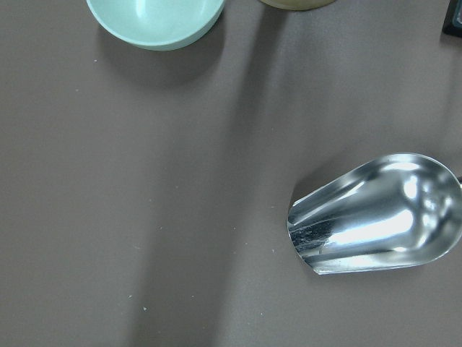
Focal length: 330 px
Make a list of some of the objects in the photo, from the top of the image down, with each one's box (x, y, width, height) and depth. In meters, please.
- mint green bowl: [87, 0, 138, 51]; 0.342 m
- metal scoop: [287, 153, 175, 121]; 0.301 m

